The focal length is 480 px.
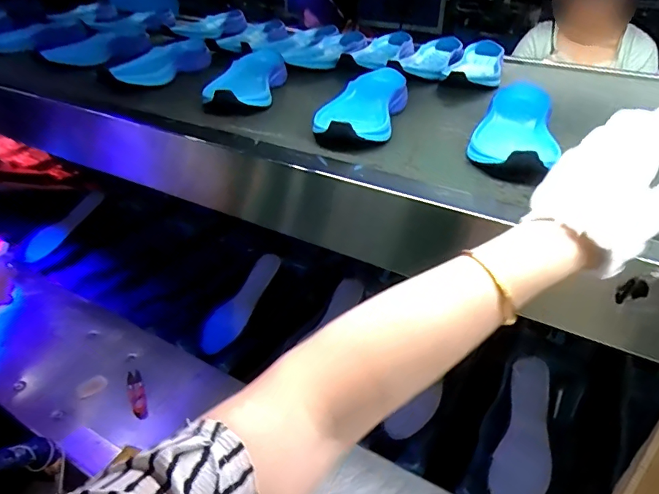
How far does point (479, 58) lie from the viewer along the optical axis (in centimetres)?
96.7

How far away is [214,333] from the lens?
94.3 cm

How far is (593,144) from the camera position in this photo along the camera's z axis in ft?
1.260

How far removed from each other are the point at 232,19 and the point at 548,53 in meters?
0.925

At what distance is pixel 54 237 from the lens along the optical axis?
4.123ft

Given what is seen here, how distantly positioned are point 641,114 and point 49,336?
1.056 m

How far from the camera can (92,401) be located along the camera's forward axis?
0.805 m

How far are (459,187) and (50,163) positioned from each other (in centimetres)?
170.4

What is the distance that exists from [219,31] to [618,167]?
1.196 metres

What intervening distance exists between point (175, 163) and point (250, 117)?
42.4 centimetres

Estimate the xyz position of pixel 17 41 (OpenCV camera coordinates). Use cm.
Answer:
(-64.4, -42.5, 98.8)

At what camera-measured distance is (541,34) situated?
4.818 feet

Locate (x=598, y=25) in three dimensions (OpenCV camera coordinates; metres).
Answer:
(0.742, -0.611, 1.320)

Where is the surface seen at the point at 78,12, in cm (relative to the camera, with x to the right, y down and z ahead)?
(-69.9, -65.5, 133.6)

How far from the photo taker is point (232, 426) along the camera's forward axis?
24.3cm

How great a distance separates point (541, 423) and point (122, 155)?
908 millimetres

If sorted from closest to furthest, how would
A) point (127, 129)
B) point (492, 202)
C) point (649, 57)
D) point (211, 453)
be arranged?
1. point (211, 453)
2. point (492, 202)
3. point (127, 129)
4. point (649, 57)

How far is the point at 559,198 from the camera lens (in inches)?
14.89

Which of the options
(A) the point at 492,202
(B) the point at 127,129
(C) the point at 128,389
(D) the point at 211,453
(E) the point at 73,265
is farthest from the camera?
(E) the point at 73,265

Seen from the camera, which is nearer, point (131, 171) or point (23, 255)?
point (131, 171)

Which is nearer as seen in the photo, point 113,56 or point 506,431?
point 506,431

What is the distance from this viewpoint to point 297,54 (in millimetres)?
959

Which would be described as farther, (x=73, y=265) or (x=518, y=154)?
(x=73, y=265)
